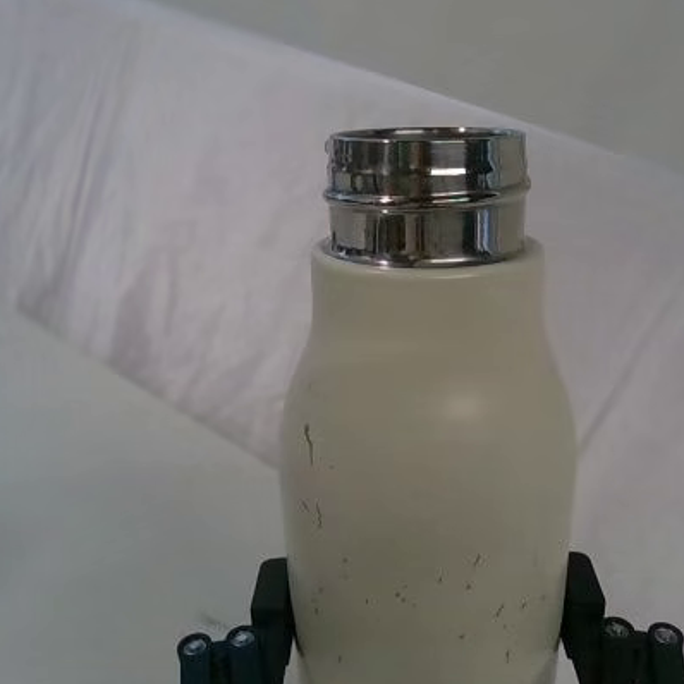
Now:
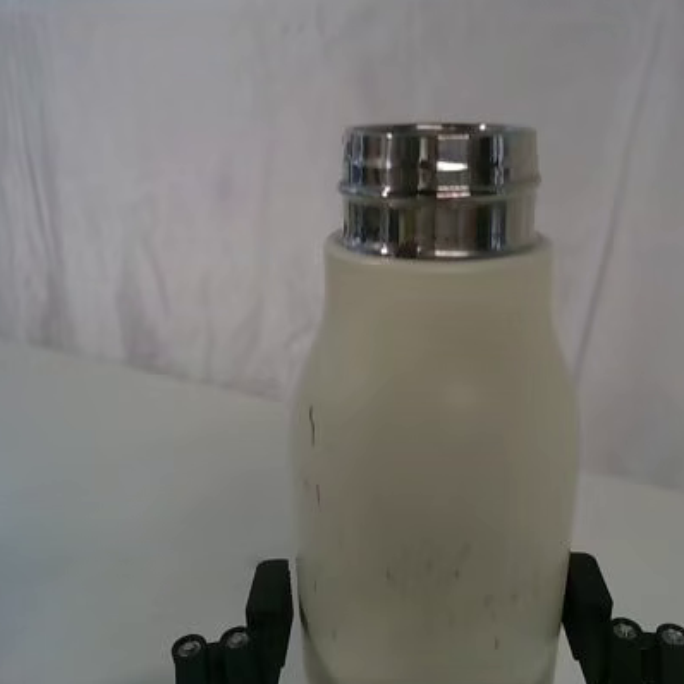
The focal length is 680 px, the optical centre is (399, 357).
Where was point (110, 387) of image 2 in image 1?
[94, 387]
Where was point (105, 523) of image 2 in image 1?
[65, 532]
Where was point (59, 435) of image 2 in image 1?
[35, 423]
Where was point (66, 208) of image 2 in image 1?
[106, 201]
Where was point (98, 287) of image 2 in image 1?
[108, 283]
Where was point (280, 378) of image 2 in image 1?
[255, 429]
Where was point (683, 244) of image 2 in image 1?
[663, 441]
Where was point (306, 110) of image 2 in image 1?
hidden
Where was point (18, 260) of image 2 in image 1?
[37, 229]
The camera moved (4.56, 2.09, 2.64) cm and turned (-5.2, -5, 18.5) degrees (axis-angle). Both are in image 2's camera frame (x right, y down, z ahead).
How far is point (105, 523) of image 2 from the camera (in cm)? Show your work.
Match in image 1: (65, 532)
Lens distortion: small
With the camera's turn undone = (65, 532) rotated by (5.2, 5, -18.5) degrees = (200, 545)
Shift in x = 200 - 105 = 95 px
Pixels from centre = 200 - 399 = -199 px
Depth = (focal length * move right - pixels from centre * move ahead) / shift = (680 * 4.56 - (-199) * 2.64) / 95 = (3100.8 - (-525.36)) / 95 = 3626.16 / 95 = 38.2 cm
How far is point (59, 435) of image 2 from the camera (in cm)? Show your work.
Match in image 1: (35, 423)
Lens distortion: small
With the camera's turn undone = (35, 423) rotated by (5.2, 5, -18.5) degrees = (138, 458)
Shift in x = 138 - 59 = 79 px
Pixels from centre = 138 - 399 = -261 px
Depth = (focal length * move right - pixels from centre * move ahead) / shift = (680 * 4.56 - (-261) * 2.64) / 79 = (3100.8 - (-689.04)) / 79 = 3789.84 / 79 = 48.0 cm
